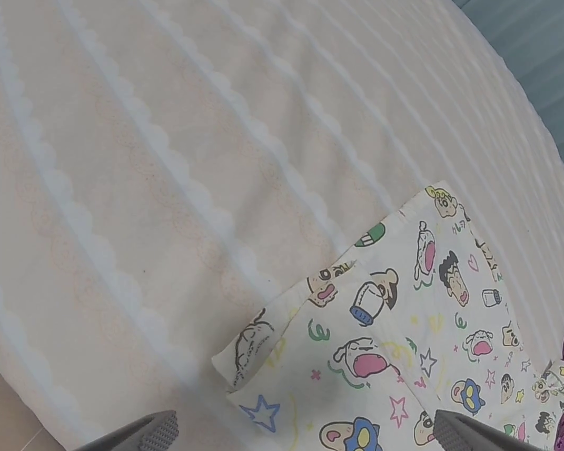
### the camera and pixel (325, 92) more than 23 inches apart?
No.

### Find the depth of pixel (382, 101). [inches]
12.8

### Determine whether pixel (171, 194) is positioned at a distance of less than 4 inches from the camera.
No.

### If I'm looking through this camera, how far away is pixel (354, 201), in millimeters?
249

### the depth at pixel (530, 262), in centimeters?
37.2

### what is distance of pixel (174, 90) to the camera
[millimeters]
219

